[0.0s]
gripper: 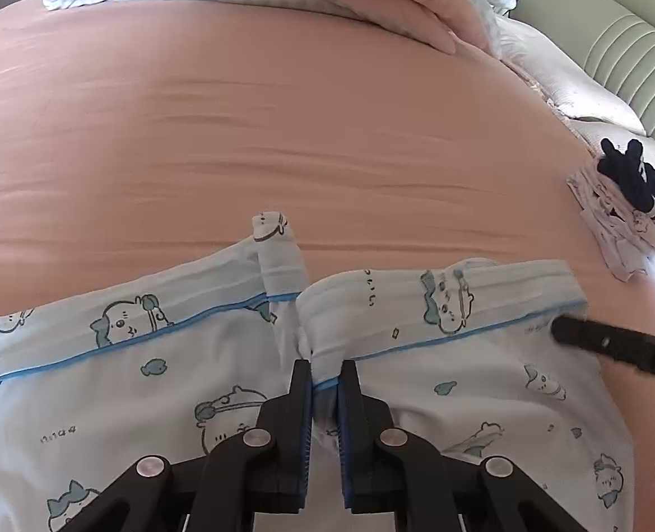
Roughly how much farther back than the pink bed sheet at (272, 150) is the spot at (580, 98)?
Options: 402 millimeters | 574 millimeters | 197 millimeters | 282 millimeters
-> 282 millimeters
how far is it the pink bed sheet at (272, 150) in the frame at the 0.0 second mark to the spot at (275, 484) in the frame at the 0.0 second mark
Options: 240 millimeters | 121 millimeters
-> 240 millimeters
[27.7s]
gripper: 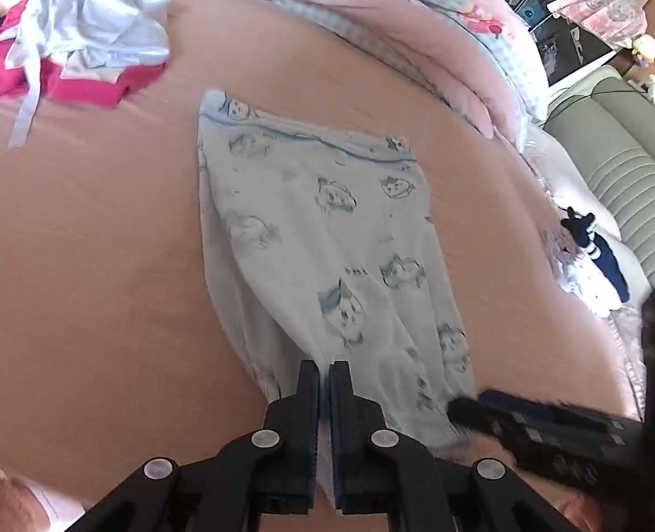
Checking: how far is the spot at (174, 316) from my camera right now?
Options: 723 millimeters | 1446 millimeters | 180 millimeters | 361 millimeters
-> 180 millimeters
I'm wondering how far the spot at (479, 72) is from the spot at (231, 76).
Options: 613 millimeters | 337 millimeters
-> 613 millimeters
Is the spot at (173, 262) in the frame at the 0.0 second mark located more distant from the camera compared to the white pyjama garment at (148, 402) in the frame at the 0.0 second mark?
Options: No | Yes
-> Yes
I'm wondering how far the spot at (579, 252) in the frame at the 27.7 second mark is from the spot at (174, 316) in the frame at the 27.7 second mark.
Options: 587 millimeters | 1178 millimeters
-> 587 millimeters
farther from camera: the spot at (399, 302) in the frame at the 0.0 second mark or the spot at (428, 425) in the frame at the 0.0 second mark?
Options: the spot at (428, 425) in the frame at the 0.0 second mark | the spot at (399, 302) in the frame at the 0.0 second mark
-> the spot at (399, 302) in the frame at the 0.0 second mark
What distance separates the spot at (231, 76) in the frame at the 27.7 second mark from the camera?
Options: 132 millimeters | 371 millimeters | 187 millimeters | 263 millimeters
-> 371 millimeters
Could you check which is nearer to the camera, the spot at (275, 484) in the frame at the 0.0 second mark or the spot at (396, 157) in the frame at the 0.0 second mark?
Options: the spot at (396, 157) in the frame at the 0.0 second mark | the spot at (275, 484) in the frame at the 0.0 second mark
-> the spot at (275, 484) in the frame at the 0.0 second mark
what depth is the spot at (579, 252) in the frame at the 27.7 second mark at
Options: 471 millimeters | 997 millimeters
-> 471 millimeters
